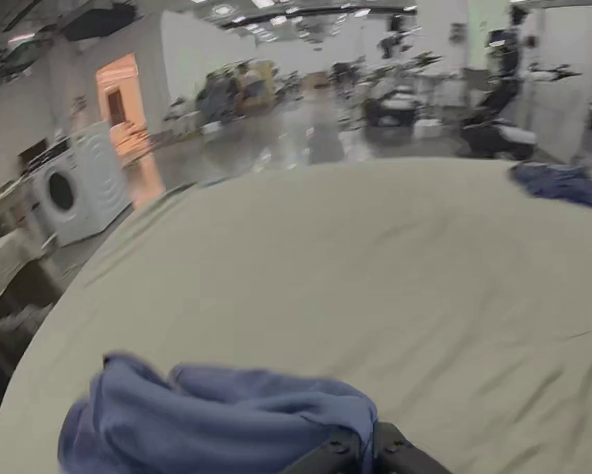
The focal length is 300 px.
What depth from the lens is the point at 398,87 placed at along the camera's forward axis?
379.2 cm

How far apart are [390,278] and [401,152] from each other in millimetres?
2582

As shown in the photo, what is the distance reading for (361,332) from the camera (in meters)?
0.343

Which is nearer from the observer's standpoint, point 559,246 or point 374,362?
point 374,362

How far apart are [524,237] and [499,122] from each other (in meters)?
2.550

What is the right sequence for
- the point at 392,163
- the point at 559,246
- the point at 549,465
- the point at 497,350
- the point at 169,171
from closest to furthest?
the point at 549,465 → the point at 497,350 → the point at 559,246 → the point at 392,163 → the point at 169,171

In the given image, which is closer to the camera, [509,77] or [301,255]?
[301,255]

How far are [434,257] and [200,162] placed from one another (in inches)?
144.78

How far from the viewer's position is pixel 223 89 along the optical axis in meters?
6.251

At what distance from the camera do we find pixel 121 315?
18.66 inches

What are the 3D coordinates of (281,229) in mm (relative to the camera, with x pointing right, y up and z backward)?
(-29, 16, -616)

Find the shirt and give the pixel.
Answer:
(213, 419)

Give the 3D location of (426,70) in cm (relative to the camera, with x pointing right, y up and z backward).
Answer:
(147.0, 219.2, -318.7)

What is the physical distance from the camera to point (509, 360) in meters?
0.256

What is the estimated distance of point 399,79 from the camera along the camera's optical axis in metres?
3.586

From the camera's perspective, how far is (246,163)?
10.210 feet

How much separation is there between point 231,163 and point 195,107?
3.998 metres

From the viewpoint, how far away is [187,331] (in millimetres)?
406
